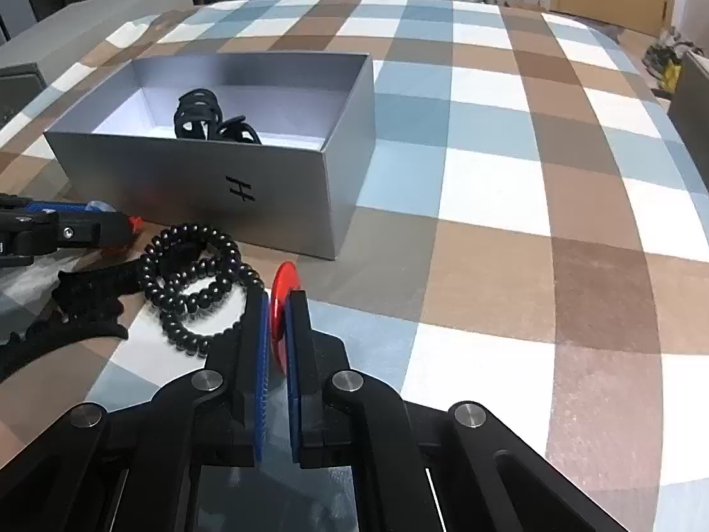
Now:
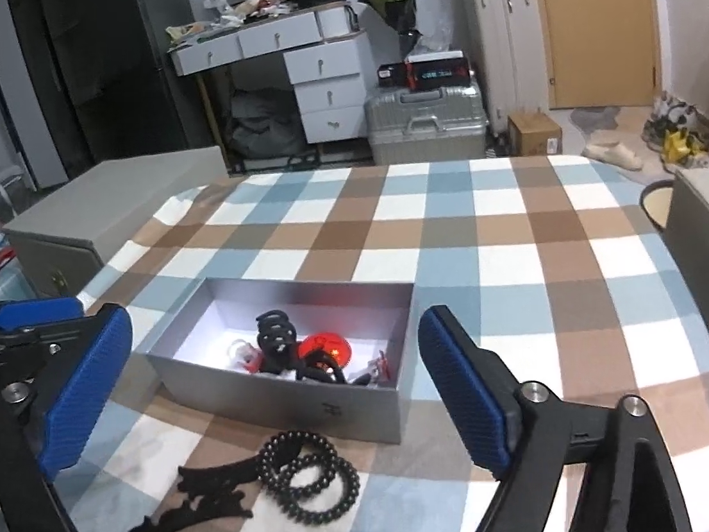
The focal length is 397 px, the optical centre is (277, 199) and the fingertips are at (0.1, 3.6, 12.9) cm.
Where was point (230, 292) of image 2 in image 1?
[159, 75]
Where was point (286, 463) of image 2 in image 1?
[176, 268]
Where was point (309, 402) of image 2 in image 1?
[211, 174]
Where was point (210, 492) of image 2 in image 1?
[86, 303]
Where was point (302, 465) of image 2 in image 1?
[196, 273]
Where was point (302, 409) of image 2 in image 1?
[205, 190]
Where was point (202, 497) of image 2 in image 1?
[76, 308]
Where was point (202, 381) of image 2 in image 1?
[98, 156]
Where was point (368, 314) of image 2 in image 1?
[310, 98]
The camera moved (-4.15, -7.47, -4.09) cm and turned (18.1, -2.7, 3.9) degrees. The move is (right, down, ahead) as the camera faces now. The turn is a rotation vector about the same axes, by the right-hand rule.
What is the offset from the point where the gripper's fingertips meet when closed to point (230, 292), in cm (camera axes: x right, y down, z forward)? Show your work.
Match in image 1: (159, 75)
Lens distortion: too large to triangulate
Depth by eye ≈ 33.3 cm
Right of the camera ≈ -4.1 cm
Down from the camera ≈ 8.0 cm
From the fingertips = (right, down, depth) − fingertips = (-4.1, 8.0, 33.3) − (0.1, 3.6, 12.9) = (-4.2, 4.4, 20.4) cm
Between the fingers? no
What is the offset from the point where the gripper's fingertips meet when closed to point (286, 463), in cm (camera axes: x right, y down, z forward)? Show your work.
Match in image 1: (176, 268)
Lens distortion: significant, but it mostly cancels in the depth
Corrected for the turn = (176, 268) rotated by (-18.1, 2.7, -3.9) degrees = (195, 415)
Disparity in x = 195 − 286 = -91 px
Pixels from centre = 195 − 277 = -82 px
Depth = (focal length × move right − pixels from centre × move ahead) ÷ disparity = (397 × (-4.15) − (-82) × (-4.09)) ÷ (-91) = (-1647.55 − 335.38) ÷ (-91) = -1982.93 ÷ (-91) = 21.8 cm
Right of the camera ≈ 0.6 cm
Down from the camera ≈ 17.3 cm
From the fingertips = (right, down, depth) − fingertips = (0.6, 17.3, 21.8) − (0.1, 3.6, 12.9) = (0.5, 13.7, 8.9) cm
Between the fingers? no
